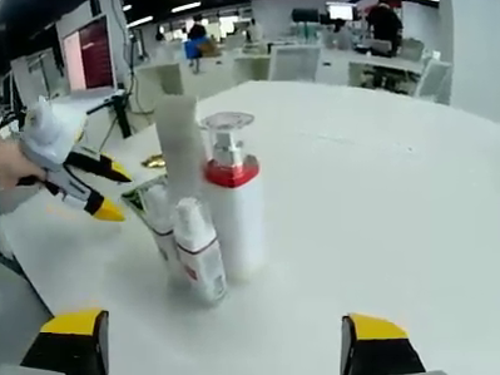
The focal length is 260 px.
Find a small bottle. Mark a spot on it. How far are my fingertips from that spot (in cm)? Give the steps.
Where the fingertips would meet: pixel (235, 298), depth: about 12.8 cm
Small bottle: pixel (194, 232), depth: about 19.9 cm
Forward = object depth - fingertip depth = 19.9 - 12.8 = 7.1 cm
Right of the fingertips: about -2.6 cm
Down from the fingertips: about -2.4 cm
Distance = sqrt(forward^2 + right^2 + down^2) = sqrt(7.1^2 + (-2.6)^2 + (-2.4)^2) = 7.9 cm
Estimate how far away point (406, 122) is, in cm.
58.0
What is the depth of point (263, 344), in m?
0.204
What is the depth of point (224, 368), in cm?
18.9
